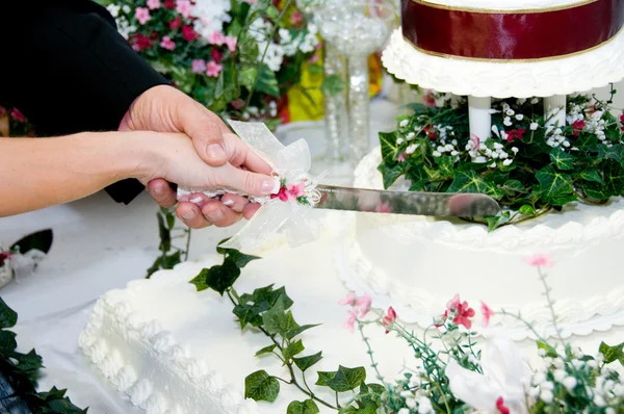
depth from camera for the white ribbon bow roughly 154 centimeters
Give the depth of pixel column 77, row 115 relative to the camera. roughly 172 centimeters
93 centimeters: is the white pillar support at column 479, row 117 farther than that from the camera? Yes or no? yes
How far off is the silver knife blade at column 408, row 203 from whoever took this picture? roughly 150 centimeters
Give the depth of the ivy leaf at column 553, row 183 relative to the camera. roughly 154 centimeters
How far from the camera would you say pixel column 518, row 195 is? roughly 158 centimeters
